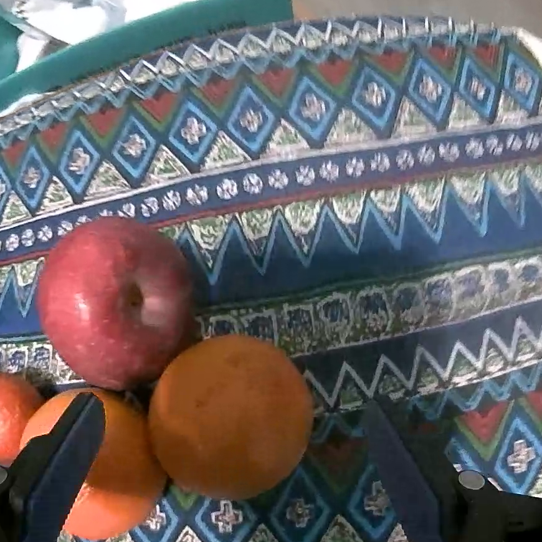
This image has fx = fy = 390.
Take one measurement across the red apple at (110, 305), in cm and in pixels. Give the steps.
Actual size: about 6.6 cm
Endpoints: (60, 356), (174, 243)
Size in pixels = sqrt((174 - 60)^2 + (356 - 243)^2) = 161 px
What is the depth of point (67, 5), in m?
0.311
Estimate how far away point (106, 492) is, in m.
0.125
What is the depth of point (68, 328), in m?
0.136
